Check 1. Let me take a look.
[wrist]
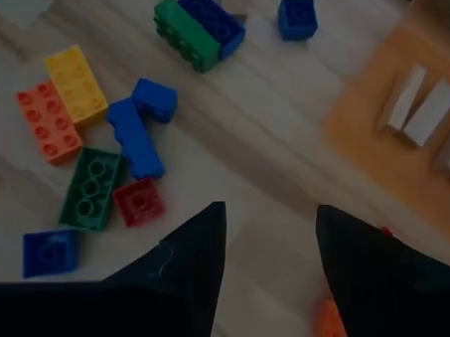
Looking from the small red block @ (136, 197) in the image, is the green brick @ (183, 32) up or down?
up

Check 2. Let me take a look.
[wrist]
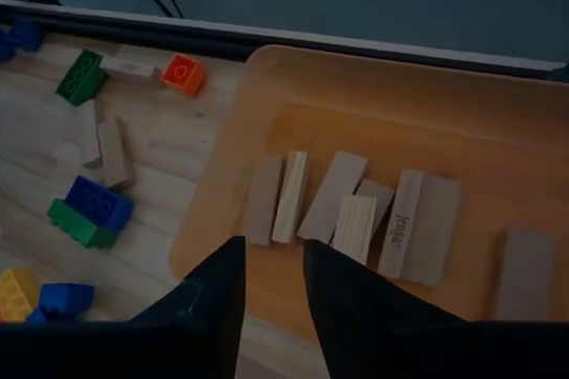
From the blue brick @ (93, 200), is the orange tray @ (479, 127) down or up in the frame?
up

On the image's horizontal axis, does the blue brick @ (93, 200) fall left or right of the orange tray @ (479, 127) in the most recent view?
left

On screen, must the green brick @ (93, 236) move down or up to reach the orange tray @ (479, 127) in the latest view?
up

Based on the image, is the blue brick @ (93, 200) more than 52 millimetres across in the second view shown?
nope

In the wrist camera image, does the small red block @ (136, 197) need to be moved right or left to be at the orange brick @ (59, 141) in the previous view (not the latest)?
left

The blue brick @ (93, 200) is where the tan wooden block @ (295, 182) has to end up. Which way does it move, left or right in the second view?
left

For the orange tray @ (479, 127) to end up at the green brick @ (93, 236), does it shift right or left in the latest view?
left

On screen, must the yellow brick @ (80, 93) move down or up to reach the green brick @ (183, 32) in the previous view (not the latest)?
up

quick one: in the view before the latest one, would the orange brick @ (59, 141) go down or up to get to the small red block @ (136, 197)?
down

